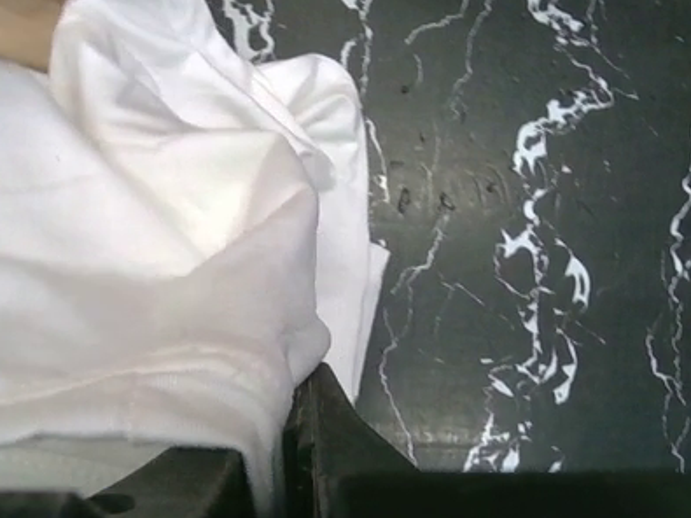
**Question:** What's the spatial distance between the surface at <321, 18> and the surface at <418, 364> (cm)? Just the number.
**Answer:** 18.6

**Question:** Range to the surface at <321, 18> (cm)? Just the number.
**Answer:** 35.9

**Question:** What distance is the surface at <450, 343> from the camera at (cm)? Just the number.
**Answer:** 36.4

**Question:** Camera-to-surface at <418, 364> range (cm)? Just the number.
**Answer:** 36.3

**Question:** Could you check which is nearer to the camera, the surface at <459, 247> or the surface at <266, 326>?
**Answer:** surface at <266, 326>

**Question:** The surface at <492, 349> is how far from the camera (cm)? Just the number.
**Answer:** 36.6

